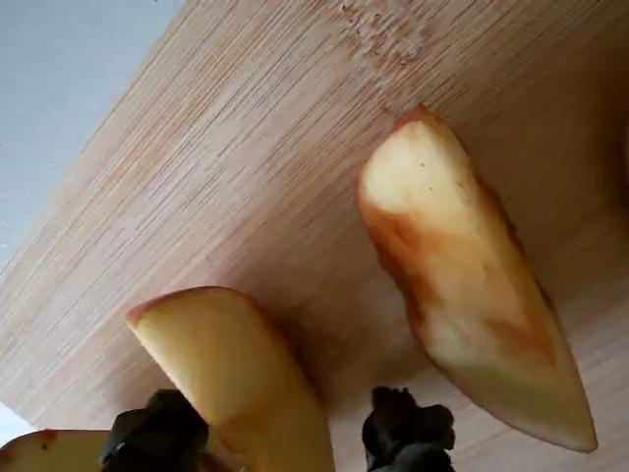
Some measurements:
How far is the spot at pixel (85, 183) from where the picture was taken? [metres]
The depth of the spot at pixel (85, 183) is 0.125 metres.
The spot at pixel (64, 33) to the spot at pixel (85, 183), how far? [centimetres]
The distance of the spot at pixel (64, 33) from the spot at pixel (85, 183) is about 4.8 centimetres.
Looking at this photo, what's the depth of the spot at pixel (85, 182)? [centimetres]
The spot at pixel (85, 182) is at a depth of 12.5 centimetres.
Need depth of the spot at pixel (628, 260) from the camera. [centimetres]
The camera is separated from the spot at pixel (628, 260) by 10.9 centimetres.
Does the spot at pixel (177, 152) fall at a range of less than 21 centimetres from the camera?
yes
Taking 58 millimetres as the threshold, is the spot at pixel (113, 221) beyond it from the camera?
yes
